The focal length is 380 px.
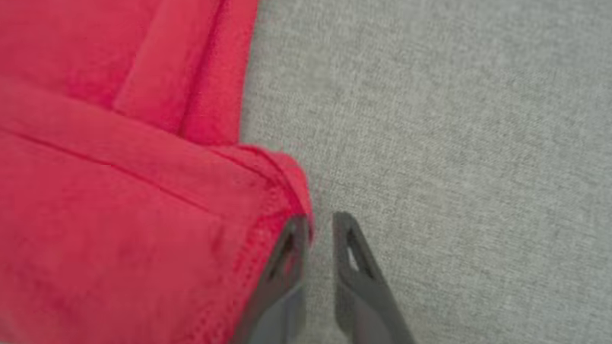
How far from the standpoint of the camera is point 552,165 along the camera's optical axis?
0.143m

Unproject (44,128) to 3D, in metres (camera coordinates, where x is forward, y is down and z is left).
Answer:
(0.116, -0.013, 0.081)

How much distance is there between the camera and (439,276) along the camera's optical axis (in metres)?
0.130

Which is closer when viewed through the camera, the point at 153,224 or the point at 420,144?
the point at 153,224

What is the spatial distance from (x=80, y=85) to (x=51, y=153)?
2.5 cm

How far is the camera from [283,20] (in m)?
0.140

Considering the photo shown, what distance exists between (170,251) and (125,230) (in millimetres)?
15

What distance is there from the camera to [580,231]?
0.460ft

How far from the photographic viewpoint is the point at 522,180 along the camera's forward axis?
0.141 meters

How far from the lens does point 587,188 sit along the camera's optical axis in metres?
0.144

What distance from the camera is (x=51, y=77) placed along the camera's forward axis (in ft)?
0.410

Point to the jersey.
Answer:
(10, 188)

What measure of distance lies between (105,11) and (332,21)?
8.0 centimetres

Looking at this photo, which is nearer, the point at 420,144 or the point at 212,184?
the point at 212,184

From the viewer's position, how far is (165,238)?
11.1 centimetres

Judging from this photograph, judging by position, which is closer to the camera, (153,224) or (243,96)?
(153,224)

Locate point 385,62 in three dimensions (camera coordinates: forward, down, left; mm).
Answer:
(142, -41, -30)
